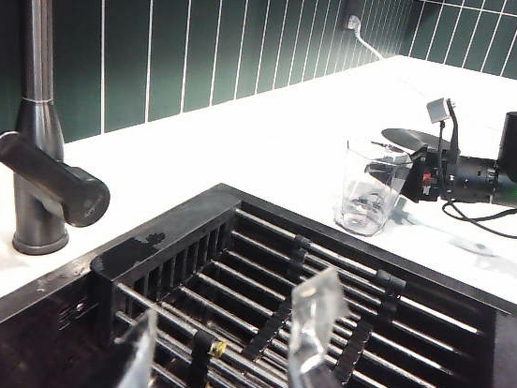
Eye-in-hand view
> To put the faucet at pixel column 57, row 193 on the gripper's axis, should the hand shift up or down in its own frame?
Down.
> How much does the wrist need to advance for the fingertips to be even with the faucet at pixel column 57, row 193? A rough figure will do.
Roughly 20 centimeters.
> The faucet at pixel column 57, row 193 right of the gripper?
No.
